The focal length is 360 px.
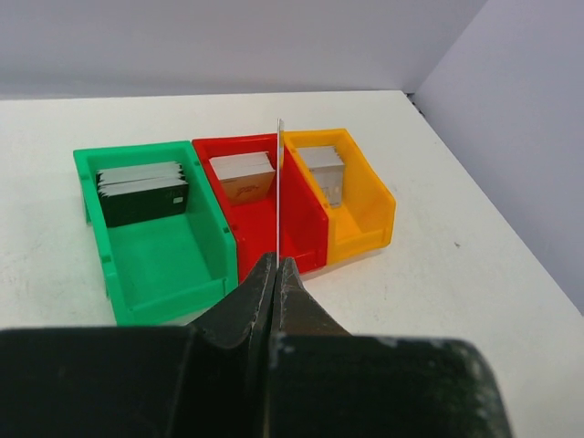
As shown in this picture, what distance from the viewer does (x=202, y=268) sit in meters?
0.416

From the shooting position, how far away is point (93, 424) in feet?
0.095

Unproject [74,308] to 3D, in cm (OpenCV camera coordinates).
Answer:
(-21.0, 8.4, 34.6)

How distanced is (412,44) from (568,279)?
21.80 inches

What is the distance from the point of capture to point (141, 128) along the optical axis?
19.59 inches

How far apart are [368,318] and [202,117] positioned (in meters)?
0.383

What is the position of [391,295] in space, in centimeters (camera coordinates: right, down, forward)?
(14.2, 10.1, 50.1)

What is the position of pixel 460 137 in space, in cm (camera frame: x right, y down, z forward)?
(38.7, -19.5, 81.0)

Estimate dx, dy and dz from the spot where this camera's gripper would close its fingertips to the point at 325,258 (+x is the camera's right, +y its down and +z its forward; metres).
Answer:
(0.048, 0.027, 0.293)

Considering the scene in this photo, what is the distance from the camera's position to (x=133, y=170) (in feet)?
1.270

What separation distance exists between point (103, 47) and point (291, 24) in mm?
278

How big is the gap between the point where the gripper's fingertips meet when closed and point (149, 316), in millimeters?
232

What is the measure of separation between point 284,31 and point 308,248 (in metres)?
0.358

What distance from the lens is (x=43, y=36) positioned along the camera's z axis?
426 mm

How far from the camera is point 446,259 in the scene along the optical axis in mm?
584

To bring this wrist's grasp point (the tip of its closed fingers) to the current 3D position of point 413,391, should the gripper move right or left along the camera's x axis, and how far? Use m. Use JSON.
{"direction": "right", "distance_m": 0.016}

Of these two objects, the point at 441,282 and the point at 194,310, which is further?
the point at 441,282

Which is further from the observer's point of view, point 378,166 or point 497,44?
point 497,44

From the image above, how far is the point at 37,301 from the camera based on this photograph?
338 millimetres

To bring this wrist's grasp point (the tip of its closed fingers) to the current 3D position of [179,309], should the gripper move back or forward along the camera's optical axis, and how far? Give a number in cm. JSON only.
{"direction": "forward", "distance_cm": 19.8}

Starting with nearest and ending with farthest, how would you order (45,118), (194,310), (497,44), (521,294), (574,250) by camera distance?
(194,310)
(45,118)
(521,294)
(574,250)
(497,44)

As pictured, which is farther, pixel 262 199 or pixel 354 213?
pixel 354 213

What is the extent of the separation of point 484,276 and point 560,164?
273 mm

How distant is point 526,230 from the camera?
0.726 meters

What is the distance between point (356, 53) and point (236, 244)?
50.2cm

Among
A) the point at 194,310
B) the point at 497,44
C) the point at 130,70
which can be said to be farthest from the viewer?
the point at 497,44

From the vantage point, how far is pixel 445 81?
81.7 centimetres
